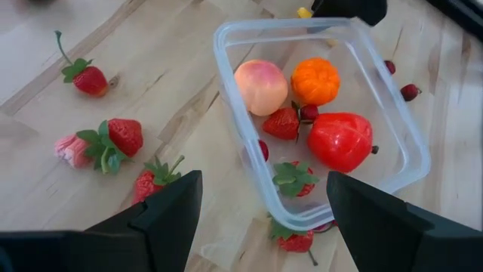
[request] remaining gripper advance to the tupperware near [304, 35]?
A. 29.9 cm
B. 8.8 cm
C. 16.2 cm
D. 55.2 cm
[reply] C
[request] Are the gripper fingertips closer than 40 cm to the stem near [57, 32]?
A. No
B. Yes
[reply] B
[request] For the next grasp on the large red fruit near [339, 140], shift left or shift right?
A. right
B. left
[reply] A
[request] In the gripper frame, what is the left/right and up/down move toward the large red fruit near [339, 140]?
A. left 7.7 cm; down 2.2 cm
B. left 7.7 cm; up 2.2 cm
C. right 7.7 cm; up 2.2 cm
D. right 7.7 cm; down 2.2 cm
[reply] D
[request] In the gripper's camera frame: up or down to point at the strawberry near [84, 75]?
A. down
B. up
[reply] B
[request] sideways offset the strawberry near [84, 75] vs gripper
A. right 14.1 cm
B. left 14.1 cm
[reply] B
